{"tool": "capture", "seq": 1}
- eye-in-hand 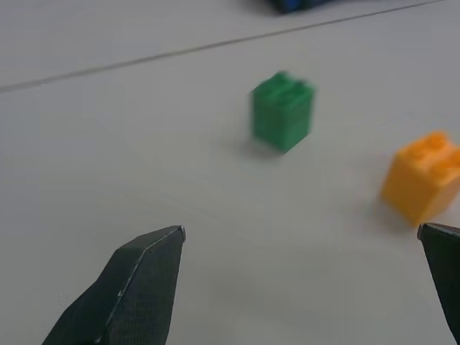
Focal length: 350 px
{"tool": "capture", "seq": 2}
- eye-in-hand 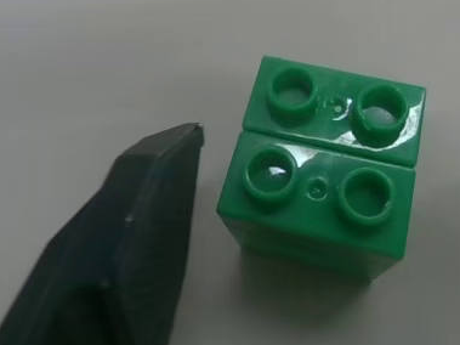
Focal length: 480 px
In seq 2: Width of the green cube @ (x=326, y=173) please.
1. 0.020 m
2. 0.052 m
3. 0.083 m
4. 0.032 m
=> 4
